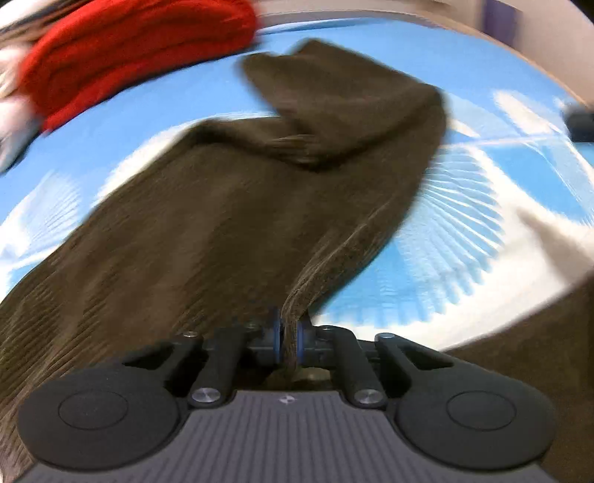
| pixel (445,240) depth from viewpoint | 0.193 m |
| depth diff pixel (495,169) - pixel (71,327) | 0.082 m |
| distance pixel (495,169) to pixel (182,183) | 0.326 m |
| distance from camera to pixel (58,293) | 0.176 m |
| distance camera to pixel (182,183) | 0.230 m |
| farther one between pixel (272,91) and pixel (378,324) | pixel (272,91) |
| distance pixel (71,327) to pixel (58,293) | 0.049 m |
